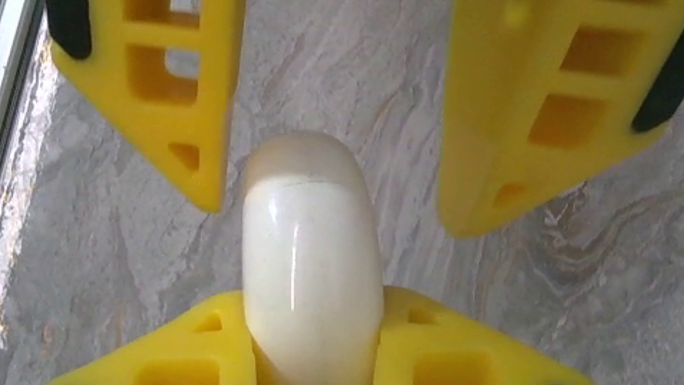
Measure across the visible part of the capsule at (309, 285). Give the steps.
True span: about 2.0 cm
Endpoints: (243, 285), (382, 285)
Apparent span = 382 - 243 = 139 px
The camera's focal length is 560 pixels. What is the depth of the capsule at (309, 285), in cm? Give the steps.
Distance from the camera = focal length * true span / apparent span = 560 * 2.0 / 139 = 8.1 cm
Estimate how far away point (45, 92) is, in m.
0.273
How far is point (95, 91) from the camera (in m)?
0.088
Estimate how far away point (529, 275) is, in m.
0.294
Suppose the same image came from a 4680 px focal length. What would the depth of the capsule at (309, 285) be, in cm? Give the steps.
Distance from the camera = focal length * true span / apparent span = 4680 * 2.0 / 139 = 67.3 cm
